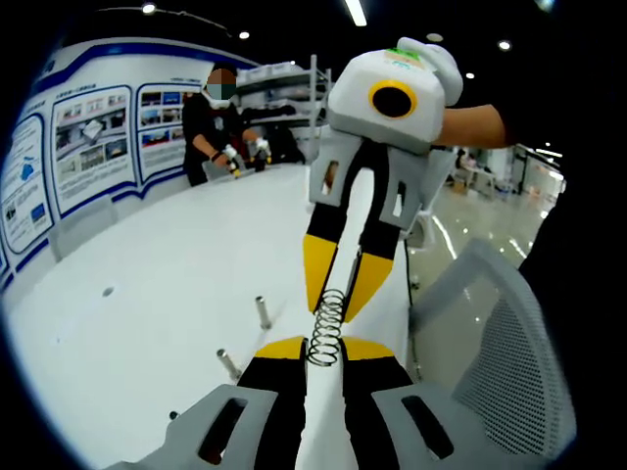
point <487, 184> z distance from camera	146.6 inches
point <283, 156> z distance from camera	86.1 inches
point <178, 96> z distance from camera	60.8 inches
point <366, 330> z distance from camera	10.9 inches
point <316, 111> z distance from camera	83.3 inches
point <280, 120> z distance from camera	83.9 inches
